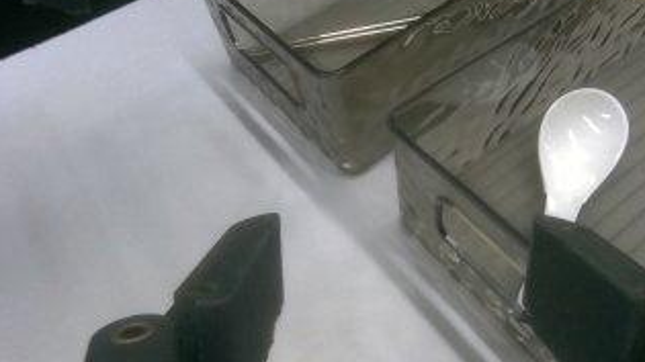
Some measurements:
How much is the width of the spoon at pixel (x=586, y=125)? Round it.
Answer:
4 centimetres
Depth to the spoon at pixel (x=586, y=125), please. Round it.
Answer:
23 centimetres
